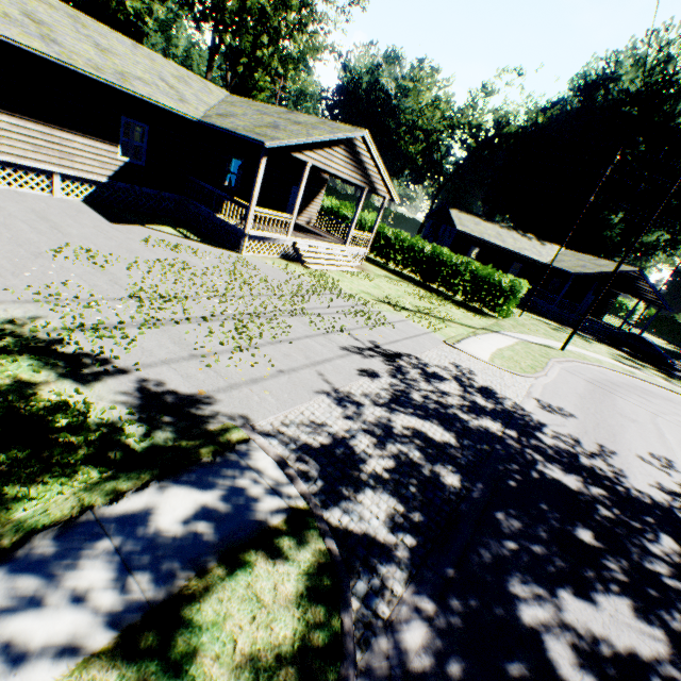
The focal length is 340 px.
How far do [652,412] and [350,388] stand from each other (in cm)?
1539

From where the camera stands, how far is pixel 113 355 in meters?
6.01

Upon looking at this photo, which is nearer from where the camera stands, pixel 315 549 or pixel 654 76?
pixel 315 549

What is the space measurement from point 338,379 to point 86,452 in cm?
494

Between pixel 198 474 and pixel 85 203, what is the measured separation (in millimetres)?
14498

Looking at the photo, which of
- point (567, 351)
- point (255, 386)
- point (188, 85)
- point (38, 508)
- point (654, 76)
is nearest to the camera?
point (38, 508)

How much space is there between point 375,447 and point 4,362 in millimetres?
5921

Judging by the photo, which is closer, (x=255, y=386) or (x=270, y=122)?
(x=255, y=386)

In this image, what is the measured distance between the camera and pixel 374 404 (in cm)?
748

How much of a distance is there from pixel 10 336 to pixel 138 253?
5.99 meters

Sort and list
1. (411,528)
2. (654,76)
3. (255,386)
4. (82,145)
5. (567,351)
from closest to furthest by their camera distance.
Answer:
(411,528)
(255,386)
(82,145)
(567,351)
(654,76)

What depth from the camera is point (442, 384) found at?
9672mm

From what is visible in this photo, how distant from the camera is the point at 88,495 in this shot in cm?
368

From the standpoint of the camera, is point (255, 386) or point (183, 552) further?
point (255, 386)

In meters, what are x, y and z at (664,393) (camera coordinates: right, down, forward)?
(18.66, 3.03, 19.61)

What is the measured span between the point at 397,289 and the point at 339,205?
1188 centimetres

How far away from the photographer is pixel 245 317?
9297mm

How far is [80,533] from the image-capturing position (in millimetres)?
3334

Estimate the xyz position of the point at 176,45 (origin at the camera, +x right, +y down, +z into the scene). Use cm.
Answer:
(-3123, -5610, 6469)

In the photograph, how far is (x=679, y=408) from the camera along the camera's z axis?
17469mm

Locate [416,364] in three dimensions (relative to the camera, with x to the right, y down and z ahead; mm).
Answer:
(2343, 737, 10484)

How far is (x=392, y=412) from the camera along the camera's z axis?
7.43m

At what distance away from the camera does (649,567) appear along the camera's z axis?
19.2 ft
